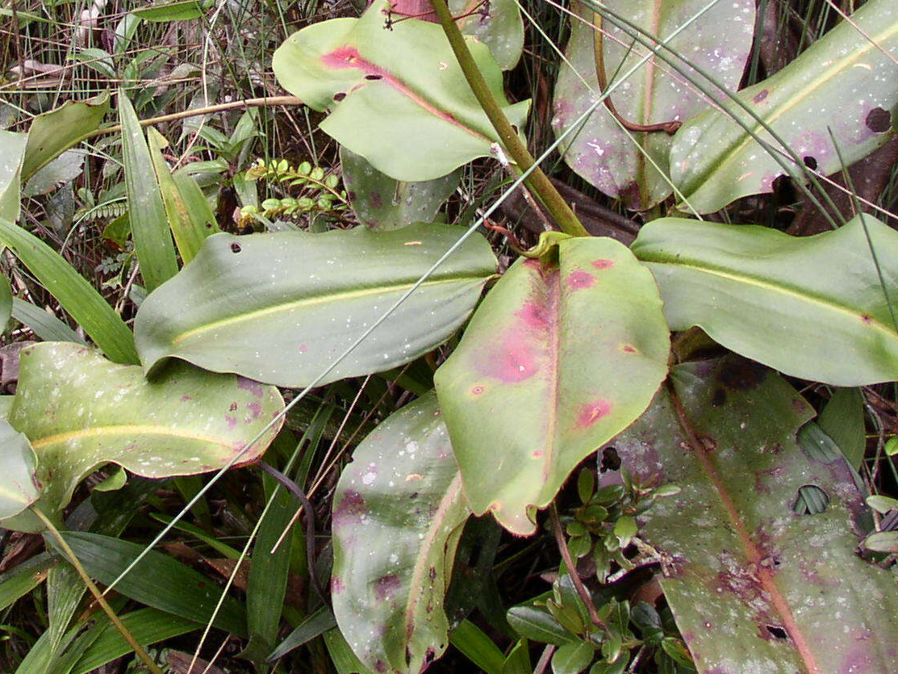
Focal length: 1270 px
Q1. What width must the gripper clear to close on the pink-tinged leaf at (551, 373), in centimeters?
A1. Probably around 8.1 centimeters.

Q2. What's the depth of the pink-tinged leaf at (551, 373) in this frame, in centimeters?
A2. The camera is 55.0 centimeters from the pink-tinged leaf at (551, 373).

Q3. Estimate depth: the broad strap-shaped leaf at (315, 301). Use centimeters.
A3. 64.6 centimeters.

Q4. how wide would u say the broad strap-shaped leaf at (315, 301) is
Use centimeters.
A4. The broad strap-shaped leaf at (315, 301): about 7.6 centimeters.

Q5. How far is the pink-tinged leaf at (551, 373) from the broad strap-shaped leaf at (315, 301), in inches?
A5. That's roughly 5.6 inches.

